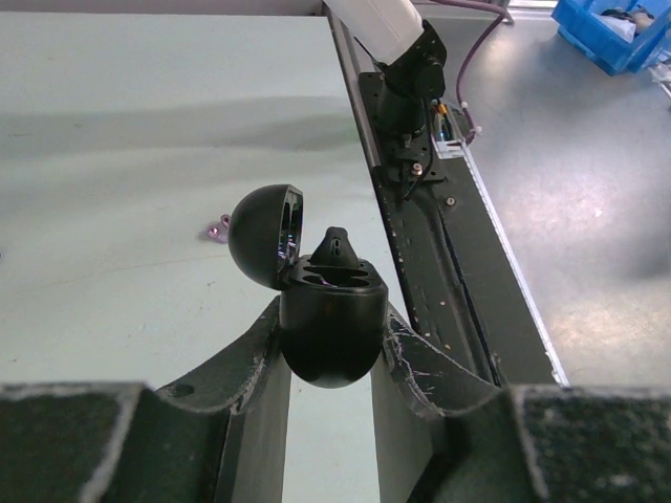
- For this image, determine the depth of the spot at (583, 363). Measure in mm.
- 424 mm or so.
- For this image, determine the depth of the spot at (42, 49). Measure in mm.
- 585 mm or so.
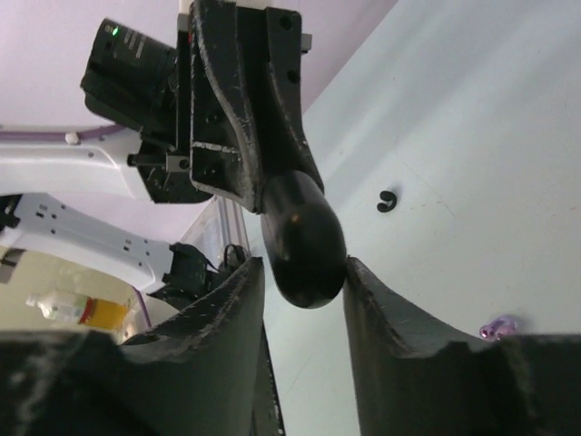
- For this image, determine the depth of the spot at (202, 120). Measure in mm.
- 218 mm or so.
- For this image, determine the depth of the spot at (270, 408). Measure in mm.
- 497 mm or so.
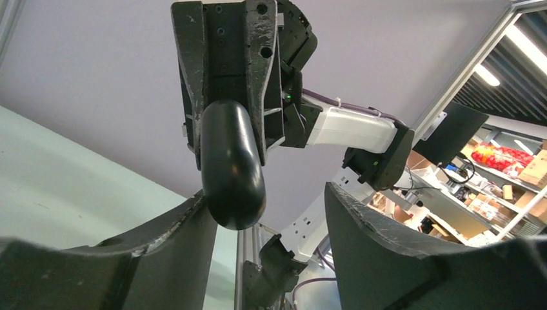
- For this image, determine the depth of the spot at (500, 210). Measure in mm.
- 3390 mm or so.
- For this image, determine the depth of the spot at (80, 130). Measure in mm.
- 731 mm or so.
